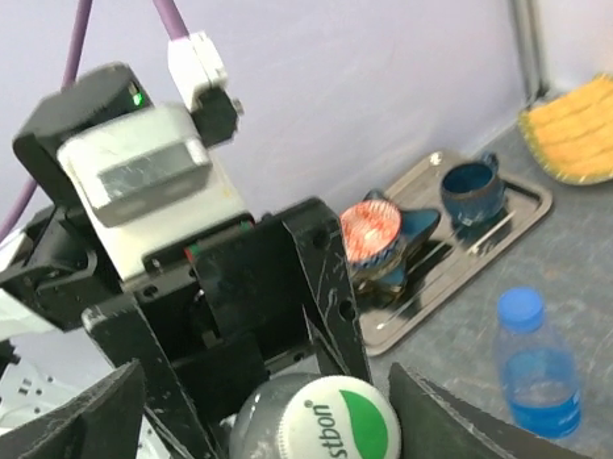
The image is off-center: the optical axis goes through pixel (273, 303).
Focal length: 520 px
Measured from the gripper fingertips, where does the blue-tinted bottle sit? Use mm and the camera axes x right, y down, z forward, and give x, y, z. (218, 33, 268)
